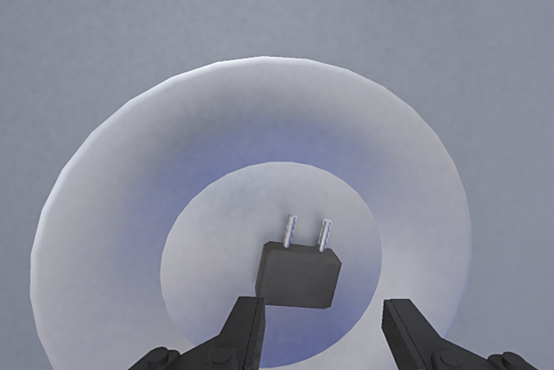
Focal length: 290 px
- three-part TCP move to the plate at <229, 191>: Left: 4.3cm, up: 2.9cm, forward: 5.4cm.
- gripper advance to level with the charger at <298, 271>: 4.4cm.
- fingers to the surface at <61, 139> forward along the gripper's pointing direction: 4.3cm.
